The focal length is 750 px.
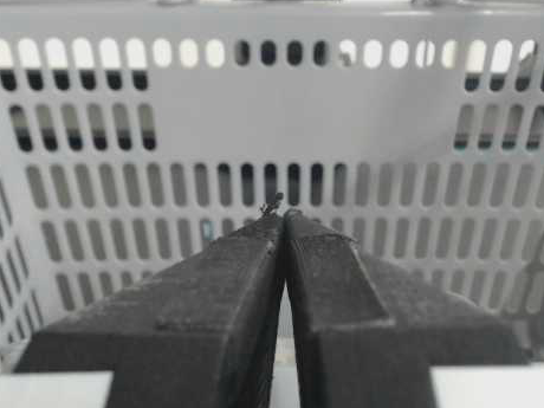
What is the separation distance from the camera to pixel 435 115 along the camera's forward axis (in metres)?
0.450

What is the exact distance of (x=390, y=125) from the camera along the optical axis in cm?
45.4

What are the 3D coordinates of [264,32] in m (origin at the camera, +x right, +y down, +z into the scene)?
(-0.004, -0.094, 0.412)

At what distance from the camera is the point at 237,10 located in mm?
408

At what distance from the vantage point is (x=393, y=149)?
465mm

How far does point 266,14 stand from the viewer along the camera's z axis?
409 mm

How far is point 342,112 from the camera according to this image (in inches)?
17.60

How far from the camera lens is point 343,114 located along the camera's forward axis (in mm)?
448

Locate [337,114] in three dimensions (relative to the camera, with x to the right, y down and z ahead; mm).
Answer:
(39, -54, 448)

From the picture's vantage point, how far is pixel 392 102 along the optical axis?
44.4 centimetres

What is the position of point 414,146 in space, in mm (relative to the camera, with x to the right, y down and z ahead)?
(88, -36, 463)

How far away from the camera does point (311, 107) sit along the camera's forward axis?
0.444 metres
